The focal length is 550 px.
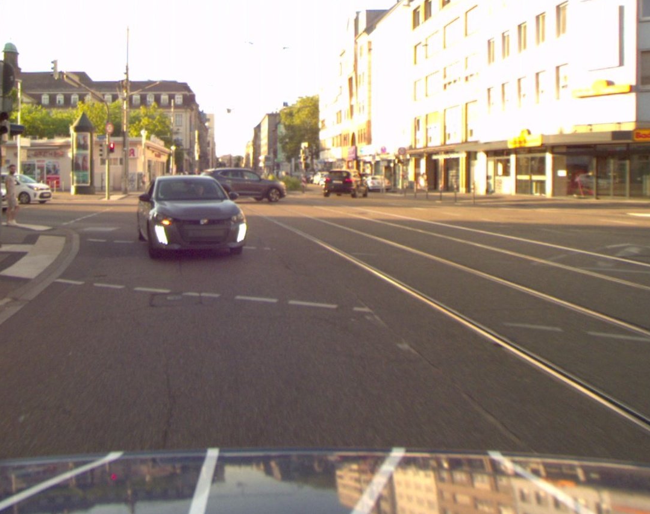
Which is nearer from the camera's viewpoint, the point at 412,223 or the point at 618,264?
the point at 618,264

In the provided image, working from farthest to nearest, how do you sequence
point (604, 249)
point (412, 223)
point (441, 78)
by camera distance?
1. point (441, 78)
2. point (412, 223)
3. point (604, 249)

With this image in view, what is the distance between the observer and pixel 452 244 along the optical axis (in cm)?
1276

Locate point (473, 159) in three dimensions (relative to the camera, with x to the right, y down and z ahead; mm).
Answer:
(9810, -6918, 40140)

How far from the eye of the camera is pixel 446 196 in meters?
36.8

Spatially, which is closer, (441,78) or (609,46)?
(609,46)

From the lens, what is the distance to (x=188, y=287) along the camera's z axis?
7.74m

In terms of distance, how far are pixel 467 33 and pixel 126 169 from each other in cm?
2502

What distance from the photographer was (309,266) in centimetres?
955

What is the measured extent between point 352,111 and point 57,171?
132 ft

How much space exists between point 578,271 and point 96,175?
118 feet

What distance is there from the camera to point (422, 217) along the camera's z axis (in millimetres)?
19566

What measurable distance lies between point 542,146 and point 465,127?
41.0 ft

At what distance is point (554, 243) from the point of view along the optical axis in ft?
44.5

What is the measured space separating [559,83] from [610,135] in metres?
5.25

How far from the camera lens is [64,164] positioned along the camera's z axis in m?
40.2

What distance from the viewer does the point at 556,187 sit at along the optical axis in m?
30.5

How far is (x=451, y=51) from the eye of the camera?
4139 centimetres

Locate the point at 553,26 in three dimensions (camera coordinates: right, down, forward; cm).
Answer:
(1121, -1177, 2924)

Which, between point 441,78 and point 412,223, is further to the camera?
point 441,78

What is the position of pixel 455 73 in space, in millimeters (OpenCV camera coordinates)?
(9214, -13552, 41408)

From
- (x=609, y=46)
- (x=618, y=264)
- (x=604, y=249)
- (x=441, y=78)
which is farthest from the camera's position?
(x=441, y=78)

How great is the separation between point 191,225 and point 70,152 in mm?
36351
